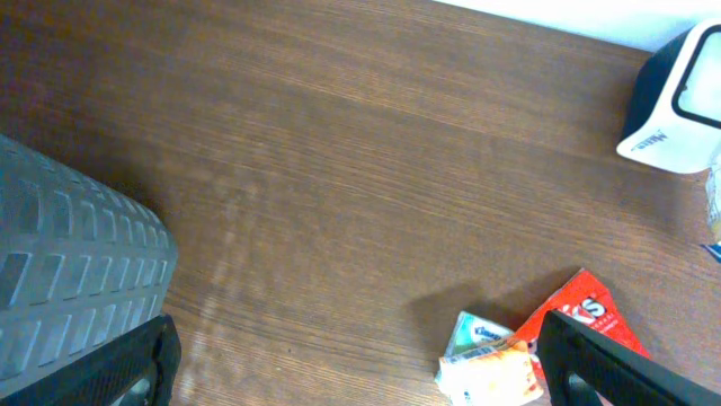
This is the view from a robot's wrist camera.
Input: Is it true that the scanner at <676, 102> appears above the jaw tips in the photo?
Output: Yep
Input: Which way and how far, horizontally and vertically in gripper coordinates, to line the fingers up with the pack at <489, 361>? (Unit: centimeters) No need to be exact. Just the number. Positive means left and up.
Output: -11, -19
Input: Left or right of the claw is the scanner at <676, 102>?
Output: right
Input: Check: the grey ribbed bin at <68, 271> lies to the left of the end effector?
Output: Yep
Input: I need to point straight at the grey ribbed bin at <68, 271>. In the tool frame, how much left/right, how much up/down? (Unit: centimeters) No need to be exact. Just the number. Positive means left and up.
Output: 17, -6
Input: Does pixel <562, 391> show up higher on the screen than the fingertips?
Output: Nope
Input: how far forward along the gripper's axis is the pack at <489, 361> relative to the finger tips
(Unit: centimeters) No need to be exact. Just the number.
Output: 15
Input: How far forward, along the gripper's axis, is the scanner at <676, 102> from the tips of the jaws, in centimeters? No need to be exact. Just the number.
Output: 29
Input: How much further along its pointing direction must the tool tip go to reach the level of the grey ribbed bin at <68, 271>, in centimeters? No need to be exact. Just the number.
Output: 10
